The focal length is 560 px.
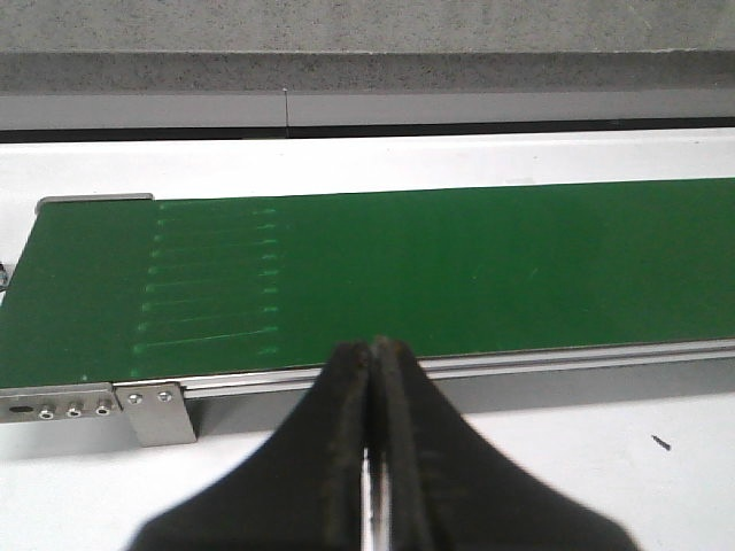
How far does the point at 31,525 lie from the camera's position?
0.32 m

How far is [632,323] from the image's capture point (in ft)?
1.16

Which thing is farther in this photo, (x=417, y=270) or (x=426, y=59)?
(x=426, y=59)

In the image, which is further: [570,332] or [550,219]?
[550,219]

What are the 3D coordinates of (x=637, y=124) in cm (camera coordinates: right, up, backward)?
(29.8, 13.9, -62.7)

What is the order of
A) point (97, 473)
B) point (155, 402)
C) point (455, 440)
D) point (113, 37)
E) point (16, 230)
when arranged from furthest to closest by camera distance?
point (113, 37)
point (16, 230)
point (97, 473)
point (155, 402)
point (455, 440)

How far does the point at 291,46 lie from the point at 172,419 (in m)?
0.34

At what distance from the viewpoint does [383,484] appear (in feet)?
0.28

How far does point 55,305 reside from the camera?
341 mm

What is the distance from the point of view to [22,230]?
47.4 cm

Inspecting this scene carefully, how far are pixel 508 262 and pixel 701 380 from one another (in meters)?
0.17

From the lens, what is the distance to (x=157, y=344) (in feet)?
1.07

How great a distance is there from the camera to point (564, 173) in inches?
22.32

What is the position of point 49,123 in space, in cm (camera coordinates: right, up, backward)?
(-30.9, 12.3, -55.1)

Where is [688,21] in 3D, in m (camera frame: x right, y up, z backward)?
(0.341, 0.244, -0.605)

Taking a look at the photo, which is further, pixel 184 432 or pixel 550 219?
pixel 550 219

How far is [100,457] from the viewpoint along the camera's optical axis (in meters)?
0.35

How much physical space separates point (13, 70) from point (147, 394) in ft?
1.17

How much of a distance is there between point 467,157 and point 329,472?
53.2 centimetres

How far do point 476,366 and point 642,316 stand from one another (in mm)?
114

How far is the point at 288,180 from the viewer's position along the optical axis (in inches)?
21.14

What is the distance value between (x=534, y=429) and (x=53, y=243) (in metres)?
0.34

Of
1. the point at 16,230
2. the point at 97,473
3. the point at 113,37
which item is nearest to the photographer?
the point at 97,473
